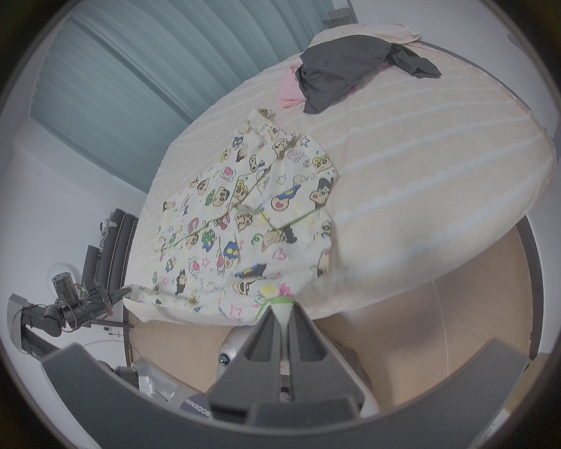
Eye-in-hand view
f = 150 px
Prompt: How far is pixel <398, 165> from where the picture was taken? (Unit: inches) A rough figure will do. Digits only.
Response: 8

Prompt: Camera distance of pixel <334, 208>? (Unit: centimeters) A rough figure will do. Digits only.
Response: 22

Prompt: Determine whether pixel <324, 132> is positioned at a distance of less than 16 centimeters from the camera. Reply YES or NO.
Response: NO.

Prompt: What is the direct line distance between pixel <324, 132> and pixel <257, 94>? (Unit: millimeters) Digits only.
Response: 558

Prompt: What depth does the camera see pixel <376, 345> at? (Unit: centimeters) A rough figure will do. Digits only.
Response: 39

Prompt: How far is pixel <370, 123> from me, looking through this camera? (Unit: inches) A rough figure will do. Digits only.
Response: 10

